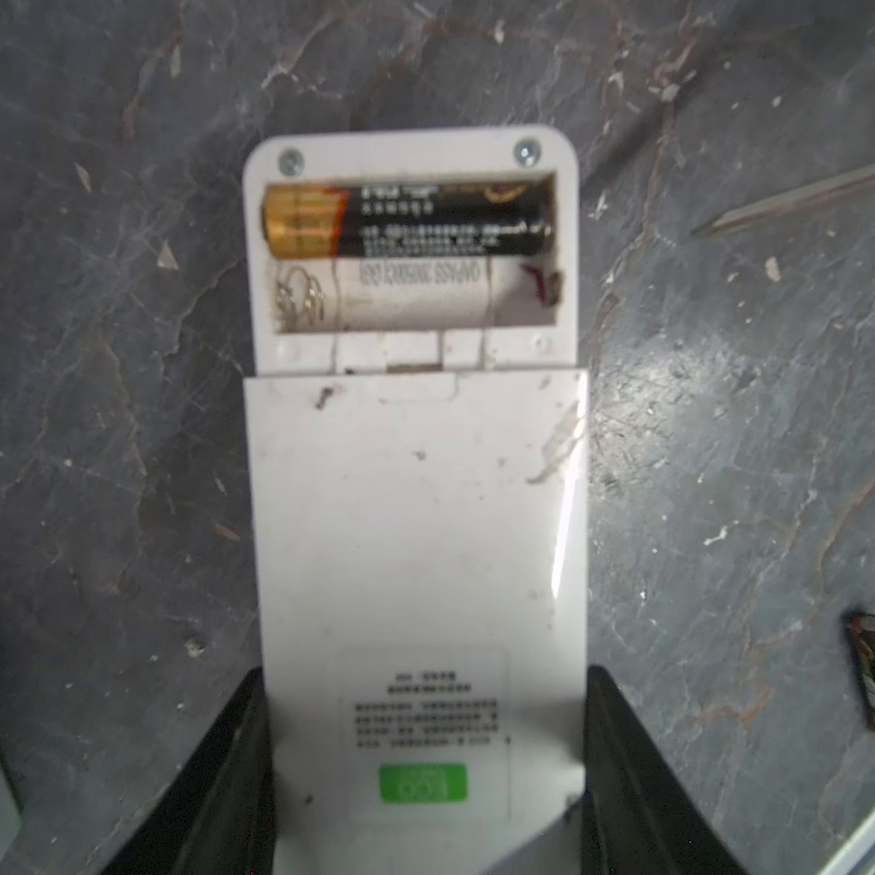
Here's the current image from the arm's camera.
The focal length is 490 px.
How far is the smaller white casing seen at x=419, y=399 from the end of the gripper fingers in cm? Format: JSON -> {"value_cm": 5.7}
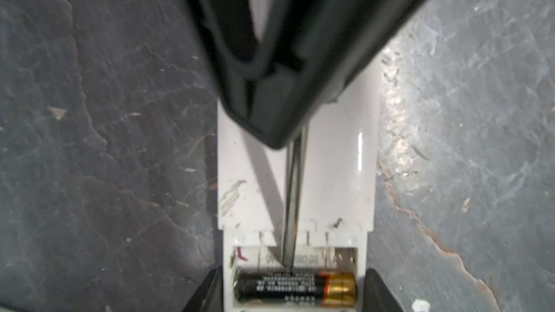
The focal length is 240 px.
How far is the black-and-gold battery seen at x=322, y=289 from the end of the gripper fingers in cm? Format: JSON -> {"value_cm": 1.6}
